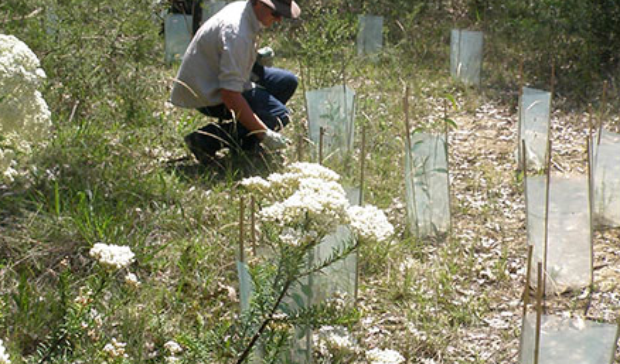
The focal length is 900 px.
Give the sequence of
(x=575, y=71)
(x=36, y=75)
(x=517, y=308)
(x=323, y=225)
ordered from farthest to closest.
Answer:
(x=575, y=71) > (x=517, y=308) > (x=36, y=75) > (x=323, y=225)

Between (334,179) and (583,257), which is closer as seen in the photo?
(334,179)

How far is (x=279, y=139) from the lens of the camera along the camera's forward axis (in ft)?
16.4

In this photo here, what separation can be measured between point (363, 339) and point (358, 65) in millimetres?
4118

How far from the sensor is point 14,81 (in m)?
2.70

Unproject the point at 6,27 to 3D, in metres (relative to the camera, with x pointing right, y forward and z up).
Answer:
(-1.79, 5.60, 0.93)

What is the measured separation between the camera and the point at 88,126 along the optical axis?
4809mm

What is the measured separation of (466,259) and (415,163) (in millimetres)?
574

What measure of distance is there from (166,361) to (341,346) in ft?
1.34

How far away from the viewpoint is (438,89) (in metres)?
7.11

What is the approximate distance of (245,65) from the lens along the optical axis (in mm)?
4984

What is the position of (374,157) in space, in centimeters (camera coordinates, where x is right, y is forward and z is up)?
(39, 535, 14)

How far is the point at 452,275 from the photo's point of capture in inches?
159

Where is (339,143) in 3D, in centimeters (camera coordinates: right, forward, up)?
(17, 500, 21)

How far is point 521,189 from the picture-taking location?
5134 mm

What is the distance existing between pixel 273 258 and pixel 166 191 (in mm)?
2285

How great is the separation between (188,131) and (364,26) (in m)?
2.69

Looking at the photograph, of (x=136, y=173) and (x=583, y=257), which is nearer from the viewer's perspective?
(x=583, y=257)

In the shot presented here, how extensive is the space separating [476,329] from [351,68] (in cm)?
392

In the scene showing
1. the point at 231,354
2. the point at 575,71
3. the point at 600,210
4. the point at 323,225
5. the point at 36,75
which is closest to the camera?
the point at 323,225

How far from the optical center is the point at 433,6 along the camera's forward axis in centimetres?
954

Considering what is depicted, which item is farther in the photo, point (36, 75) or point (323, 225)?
point (36, 75)

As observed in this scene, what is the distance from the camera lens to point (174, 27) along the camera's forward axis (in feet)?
24.4
